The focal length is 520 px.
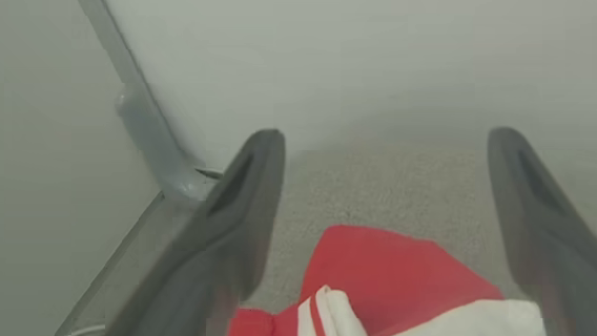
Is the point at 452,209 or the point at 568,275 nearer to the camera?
the point at 568,275

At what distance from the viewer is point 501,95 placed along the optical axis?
49.6 centimetres

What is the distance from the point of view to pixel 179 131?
0.870 metres

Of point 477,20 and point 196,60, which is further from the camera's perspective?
point 196,60

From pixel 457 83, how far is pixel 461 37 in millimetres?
57

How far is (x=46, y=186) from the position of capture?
0.661 meters

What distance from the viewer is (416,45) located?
0.511 metres

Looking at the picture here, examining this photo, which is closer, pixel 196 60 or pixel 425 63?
pixel 425 63

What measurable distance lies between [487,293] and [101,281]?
2.059 ft

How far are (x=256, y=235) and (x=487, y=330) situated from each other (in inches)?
6.99

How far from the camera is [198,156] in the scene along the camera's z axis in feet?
2.928

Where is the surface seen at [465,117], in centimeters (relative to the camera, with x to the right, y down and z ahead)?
(18.1, -5.5, 54.2)

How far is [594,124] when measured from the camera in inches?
18.09

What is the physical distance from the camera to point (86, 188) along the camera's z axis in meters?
0.710

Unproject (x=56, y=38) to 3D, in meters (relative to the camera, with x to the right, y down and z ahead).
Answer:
(-0.265, -0.146, 0.613)

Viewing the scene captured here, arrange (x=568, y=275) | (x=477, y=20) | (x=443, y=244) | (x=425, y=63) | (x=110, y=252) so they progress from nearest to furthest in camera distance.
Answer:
1. (x=568, y=275)
2. (x=443, y=244)
3. (x=477, y=20)
4. (x=425, y=63)
5. (x=110, y=252)

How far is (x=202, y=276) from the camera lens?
0.079 m

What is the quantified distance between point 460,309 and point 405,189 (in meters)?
0.143

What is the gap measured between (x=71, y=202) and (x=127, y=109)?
0.131 m

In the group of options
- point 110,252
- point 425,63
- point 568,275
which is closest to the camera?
point 568,275

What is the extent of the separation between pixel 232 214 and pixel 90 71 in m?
0.637

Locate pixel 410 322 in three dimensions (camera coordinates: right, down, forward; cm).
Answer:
(5.3, 7.4, 24.8)

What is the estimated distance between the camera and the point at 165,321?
73 millimetres
